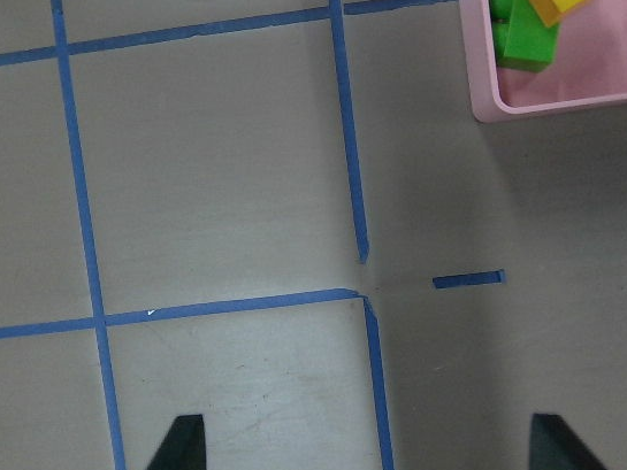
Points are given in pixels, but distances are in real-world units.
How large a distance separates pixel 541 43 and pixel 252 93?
0.234 metres

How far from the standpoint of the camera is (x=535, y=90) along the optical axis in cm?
43.4

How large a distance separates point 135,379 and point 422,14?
403 mm

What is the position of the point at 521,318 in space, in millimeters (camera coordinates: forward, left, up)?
(449, -177, -71)

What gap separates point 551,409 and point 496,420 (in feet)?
0.156

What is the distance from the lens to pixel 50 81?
0.471 metres

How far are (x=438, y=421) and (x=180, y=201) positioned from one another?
0.968 ft

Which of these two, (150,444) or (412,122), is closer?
(412,122)

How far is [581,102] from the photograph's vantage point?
338mm

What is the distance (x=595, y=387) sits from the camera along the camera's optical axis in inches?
17.61

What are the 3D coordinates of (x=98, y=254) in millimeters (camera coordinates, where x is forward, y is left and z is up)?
(478, 190, -17)

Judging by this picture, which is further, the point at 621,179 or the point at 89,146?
the point at 89,146

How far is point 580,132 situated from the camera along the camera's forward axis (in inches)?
17.18

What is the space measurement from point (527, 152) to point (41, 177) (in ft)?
1.378

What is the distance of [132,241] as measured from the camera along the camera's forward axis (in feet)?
1.556

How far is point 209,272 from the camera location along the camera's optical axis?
470 mm

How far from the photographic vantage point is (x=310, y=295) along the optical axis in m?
0.464

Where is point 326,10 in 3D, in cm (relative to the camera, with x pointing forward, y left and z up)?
(44.8, -1.1, 18.9)

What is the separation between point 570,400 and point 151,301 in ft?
1.222

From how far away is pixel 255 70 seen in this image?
0.456 meters

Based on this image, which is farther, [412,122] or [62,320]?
[62,320]
